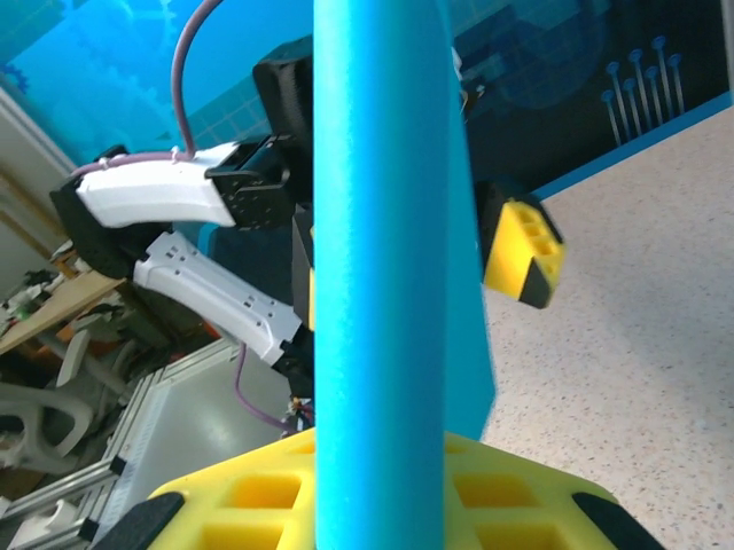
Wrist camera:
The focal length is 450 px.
Input: Between the spot at pixel (45,297) and the spot at pixel (54,125), what's the distance? Measure in millimeters. A rough figure will do. Just the number.
Output: 1981
Input: The spot at pixel (83,240) or the spot at pixel (531,196): which one is farther away from the camera?
Output: spot at pixel (83,240)
Input: Pick the farther one: the spot at pixel (157,425) or the spot at pixel (556,44).
Output: spot at pixel (157,425)
Input: Tell me how far it is between the spot at pixel (531,196) and the spot at pixel (161,262). Measure in millimeters. A rough figure will do. Just the number.
Output: 411
Input: distance from camera to the spot at pixel (54,125)? Measure in millimeters. A rough figure will do. Just the number.
Output: 716
Input: Estimate depth: the spot at pixel (45,297). Measure in millimeters. A rough figure will do. Just the number.
Output: 2287
Input: Where along the depth axis is the spot at pixel (161,262), counting from the camera? Measure in millimeters. A rough figure will do. Just the number.
Output: 505
Input: Between the spot at pixel (83,240) and the spot at pixel (556,44), what's the distance? Measure in millimeters. A rough figure will do. Just the number.
Output: 720
